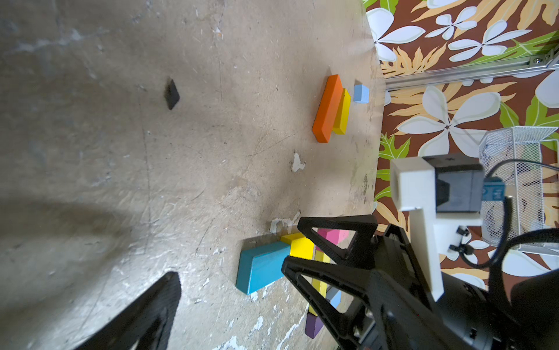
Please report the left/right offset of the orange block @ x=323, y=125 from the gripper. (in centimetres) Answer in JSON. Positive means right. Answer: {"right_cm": 5.8}
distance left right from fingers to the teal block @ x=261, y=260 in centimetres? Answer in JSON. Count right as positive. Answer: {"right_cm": -1.4}
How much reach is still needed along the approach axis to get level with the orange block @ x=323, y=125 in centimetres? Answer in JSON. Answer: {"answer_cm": 18.5}
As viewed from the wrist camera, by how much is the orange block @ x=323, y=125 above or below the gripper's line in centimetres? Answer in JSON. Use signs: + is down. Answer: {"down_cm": -2.5}
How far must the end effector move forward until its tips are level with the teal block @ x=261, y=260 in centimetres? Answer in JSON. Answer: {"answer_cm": 5.6}
